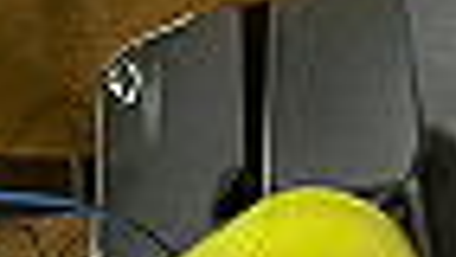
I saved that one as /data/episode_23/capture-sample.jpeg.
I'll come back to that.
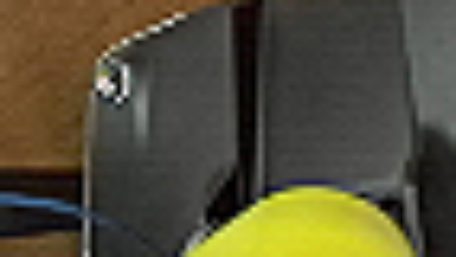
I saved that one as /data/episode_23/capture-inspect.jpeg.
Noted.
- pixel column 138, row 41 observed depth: 72.8 centimetres.
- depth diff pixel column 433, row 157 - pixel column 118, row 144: -27.5 centimetres.
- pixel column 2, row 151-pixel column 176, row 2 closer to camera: Pixel column 176, row 2.
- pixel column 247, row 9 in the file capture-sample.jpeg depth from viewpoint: 65.0 centimetres.
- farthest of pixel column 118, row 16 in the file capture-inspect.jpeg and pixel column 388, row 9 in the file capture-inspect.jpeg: Pixel column 118, row 16 in the file capture-inspect.jpeg.
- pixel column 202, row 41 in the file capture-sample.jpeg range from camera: 67.4 centimetres.
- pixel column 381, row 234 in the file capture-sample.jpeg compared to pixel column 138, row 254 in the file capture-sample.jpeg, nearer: Pixel column 381, row 234 in the file capture-sample.jpeg.
